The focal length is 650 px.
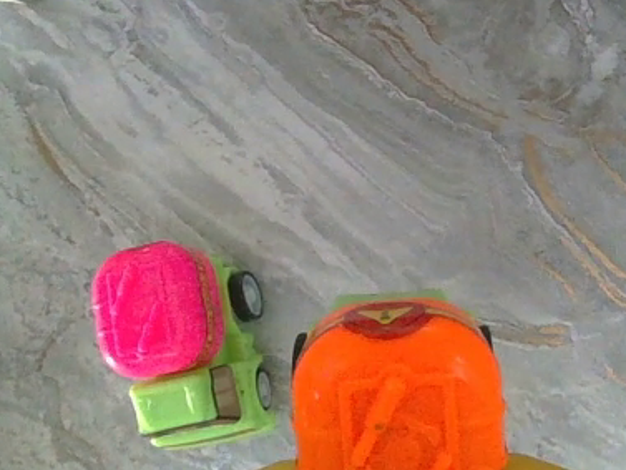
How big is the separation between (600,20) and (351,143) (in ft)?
0.232

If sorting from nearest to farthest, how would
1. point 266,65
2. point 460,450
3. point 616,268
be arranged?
point 460,450 → point 616,268 → point 266,65

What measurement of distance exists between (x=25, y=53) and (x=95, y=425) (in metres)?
0.105

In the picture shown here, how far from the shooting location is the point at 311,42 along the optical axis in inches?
6.82

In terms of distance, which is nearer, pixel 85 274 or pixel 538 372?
pixel 538 372

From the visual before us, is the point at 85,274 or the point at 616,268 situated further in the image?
the point at 85,274

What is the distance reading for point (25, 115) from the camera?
0.191 meters

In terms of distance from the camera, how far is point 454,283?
16.4cm

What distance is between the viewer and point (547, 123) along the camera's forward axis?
159mm

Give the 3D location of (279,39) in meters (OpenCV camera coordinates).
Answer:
(-0.008, -0.052, 0.175)

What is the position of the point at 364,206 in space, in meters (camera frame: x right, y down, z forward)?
(0.014, -0.007, 0.169)

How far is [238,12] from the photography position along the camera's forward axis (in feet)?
0.583

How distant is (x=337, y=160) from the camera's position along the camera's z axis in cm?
17.1

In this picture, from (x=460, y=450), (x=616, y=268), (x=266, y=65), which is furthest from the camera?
(x=266, y=65)

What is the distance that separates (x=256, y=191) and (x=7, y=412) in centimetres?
9.4

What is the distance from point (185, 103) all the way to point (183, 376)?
75 millimetres

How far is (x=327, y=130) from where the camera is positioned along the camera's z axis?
0.172 metres

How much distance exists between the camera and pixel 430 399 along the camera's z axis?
7.1cm

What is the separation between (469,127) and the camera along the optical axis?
0.163 m

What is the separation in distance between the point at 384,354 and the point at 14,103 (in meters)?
0.158

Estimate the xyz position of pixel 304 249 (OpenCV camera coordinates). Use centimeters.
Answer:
(-0.2, 0.4, 17.3)

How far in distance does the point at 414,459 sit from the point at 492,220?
101 millimetres
